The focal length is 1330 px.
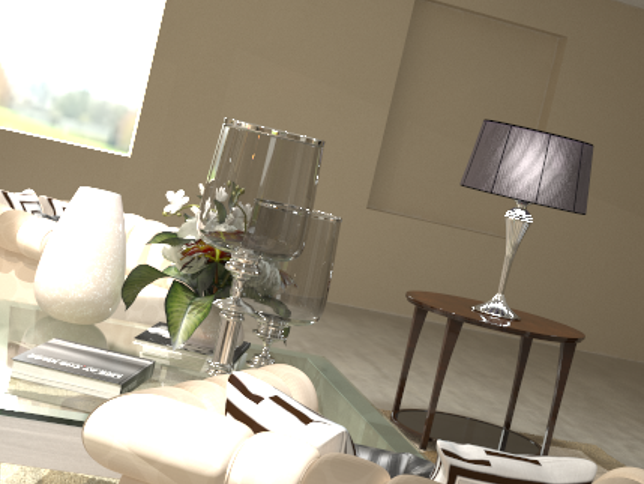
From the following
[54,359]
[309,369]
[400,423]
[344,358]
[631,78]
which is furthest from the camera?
[631,78]

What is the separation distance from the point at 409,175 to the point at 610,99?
54.9 inches

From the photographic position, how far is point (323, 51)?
7.97 meters

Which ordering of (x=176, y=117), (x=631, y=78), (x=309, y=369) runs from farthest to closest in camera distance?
1. (x=631, y=78)
2. (x=176, y=117)
3. (x=309, y=369)

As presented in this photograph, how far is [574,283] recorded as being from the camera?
27.9 feet

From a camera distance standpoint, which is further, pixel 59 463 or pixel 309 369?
pixel 309 369

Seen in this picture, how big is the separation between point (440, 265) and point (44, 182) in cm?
243

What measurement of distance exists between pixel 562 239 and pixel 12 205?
471 centimetres

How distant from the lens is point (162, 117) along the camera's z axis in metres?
7.82

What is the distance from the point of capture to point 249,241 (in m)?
2.94

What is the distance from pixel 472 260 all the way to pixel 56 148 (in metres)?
2.61

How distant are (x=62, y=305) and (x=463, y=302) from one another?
1.68 m

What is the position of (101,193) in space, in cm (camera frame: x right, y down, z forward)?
(-63, -14, 389)

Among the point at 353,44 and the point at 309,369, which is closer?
the point at 309,369

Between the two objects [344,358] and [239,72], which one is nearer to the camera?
[344,358]

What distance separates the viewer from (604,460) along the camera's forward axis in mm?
5138

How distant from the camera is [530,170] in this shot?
4581mm

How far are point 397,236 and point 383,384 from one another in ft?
8.16

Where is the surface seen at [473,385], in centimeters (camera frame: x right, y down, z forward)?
(72, 68, 630)

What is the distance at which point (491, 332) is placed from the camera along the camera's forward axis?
27.7 feet

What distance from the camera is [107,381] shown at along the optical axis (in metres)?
3.09

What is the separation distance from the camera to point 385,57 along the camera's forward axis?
8.05 m

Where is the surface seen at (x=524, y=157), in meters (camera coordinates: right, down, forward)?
(0.71, -0.30, 4.59)
